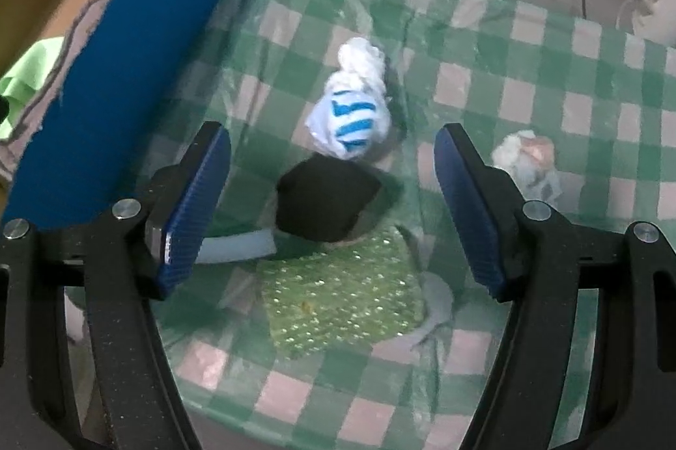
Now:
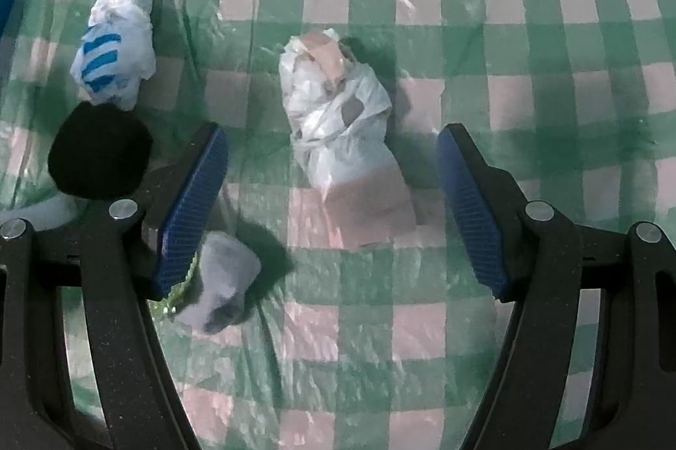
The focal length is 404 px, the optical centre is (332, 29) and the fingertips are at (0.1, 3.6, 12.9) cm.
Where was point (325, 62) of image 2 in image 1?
[536, 157]
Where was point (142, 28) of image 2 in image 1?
[385, 100]
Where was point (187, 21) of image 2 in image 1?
[407, 97]
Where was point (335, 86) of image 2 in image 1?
[541, 175]
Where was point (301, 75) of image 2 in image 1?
[522, 164]
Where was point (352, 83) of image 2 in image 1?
[549, 174]
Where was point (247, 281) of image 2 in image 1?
[447, 311]
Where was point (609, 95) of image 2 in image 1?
out of view
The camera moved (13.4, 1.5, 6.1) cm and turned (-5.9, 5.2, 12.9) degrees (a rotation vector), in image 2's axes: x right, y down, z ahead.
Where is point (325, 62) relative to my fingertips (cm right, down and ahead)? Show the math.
Same point in image 1: (536, 157)
Lens distortion: too large to triangulate
Estimated depth ≈ 19.6 cm
Right of the camera = (x - centre x) * depth / focal length = (325 - 332) * 19.6 / 404 = -0.3 cm
Down from the camera = (y - centre y) * depth / focal length = (62 - 29) * 19.6 / 404 = 1.6 cm
Offset = (right, down, depth) - fingertips = (-0.3, 1.6, 19.6) - (0.1, 3.6, 12.9) = (-0.4, -2.0, 6.7) cm
Between the fingers? no
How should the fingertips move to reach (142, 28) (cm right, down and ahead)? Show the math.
Same point in image 1: (385, 100)
Lens distortion: too large to triangulate
Estimated depth ≈ 22.7 cm
Right of the camera ≈ -11.6 cm
Down from the camera ≈ -0.1 cm
Offset = (right, down, depth) - fingertips = (-11.6, -0.1, 22.7) - (0.1, 3.6, 12.9) = (-11.7, -3.7, 9.8) cm
Between the fingers? no
